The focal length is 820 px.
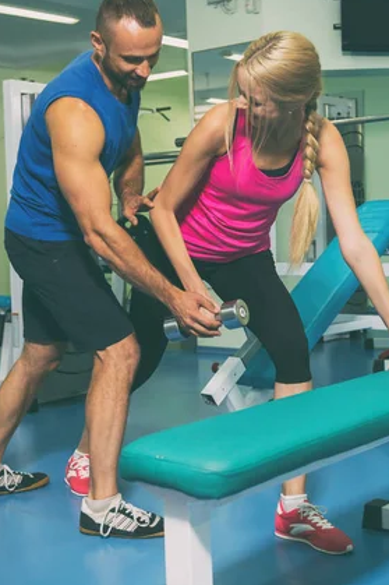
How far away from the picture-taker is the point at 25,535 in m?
2.34

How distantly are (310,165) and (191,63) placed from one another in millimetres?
4823

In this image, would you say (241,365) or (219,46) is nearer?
(241,365)

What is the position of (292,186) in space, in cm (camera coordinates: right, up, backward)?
(25, 28, -214)

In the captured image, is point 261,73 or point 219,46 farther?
point 219,46

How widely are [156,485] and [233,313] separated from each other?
2.30 feet

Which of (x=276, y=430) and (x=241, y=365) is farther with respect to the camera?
(x=241, y=365)

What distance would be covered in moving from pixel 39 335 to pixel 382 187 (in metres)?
5.68

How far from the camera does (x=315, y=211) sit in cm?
209

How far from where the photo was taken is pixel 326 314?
9.18 feet

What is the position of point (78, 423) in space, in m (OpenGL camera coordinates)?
(-0.52, -0.59, -3.72)

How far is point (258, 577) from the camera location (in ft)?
6.52

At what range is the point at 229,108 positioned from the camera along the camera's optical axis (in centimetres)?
201

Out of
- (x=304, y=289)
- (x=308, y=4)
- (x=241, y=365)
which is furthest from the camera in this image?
(x=308, y=4)

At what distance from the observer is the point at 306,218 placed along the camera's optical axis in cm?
210

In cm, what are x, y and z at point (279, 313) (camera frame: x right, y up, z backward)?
(23, -6, -219)

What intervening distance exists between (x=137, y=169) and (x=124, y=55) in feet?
1.69

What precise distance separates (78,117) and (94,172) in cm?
15

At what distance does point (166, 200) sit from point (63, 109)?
35 cm

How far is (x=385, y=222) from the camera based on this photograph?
3081mm

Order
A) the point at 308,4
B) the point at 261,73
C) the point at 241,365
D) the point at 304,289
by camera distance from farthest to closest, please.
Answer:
the point at 308,4 → the point at 304,289 → the point at 241,365 → the point at 261,73

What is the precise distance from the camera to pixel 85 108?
2068mm

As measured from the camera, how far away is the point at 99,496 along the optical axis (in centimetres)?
226
